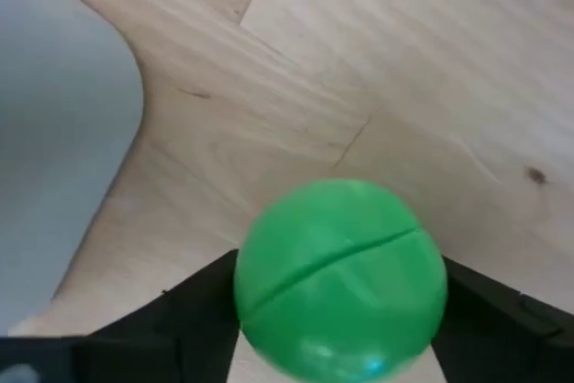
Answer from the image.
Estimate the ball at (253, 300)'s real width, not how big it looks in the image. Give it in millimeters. Approx. 47 mm.
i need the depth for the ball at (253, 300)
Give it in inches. Approx. 3.1 in.
